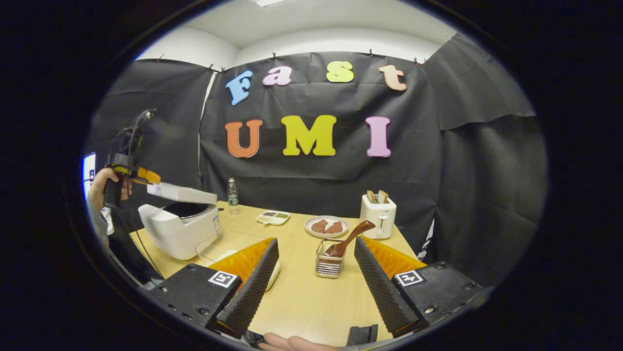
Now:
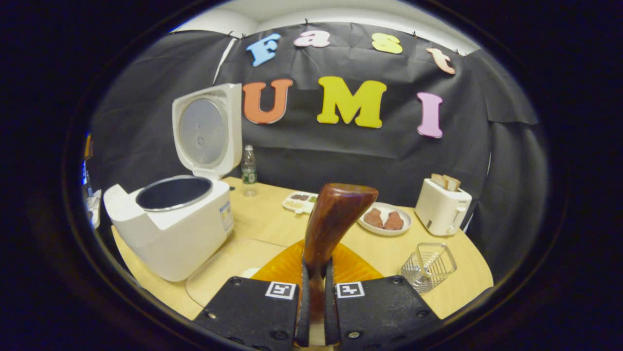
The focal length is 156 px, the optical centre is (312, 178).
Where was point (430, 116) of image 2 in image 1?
[378, 138]
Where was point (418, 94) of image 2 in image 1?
[367, 120]
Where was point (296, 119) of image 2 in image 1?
[267, 153]
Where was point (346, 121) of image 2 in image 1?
[306, 152]
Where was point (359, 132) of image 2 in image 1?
[318, 160]
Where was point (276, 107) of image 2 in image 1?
[251, 144]
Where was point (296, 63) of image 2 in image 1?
[264, 103]
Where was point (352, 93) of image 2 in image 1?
[308, 129]
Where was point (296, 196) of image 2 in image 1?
[267, 213]
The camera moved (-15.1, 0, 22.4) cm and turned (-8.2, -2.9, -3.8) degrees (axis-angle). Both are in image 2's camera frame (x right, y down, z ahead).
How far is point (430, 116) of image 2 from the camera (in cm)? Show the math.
Match in image 1: (378, 138)
Lens distortion: too large to triangulate
Estimated depth ≈ 58.9 cm
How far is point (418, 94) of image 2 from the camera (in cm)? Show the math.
Match in image 1: (367, 120)
Lens distortion: too large to triangulate
Estimated depth ≈ 57.3 cm
